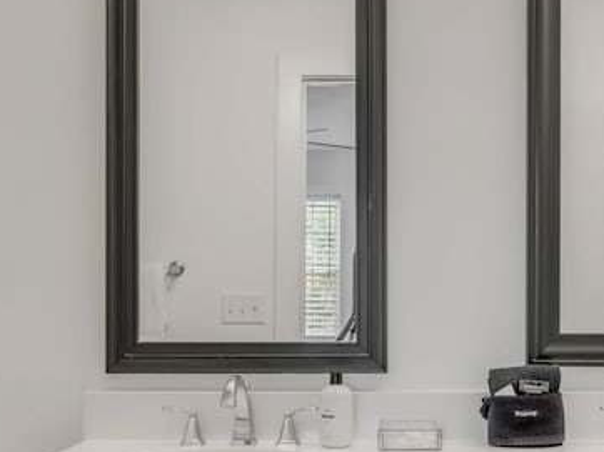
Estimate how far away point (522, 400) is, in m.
1.98
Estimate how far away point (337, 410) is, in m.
2.03
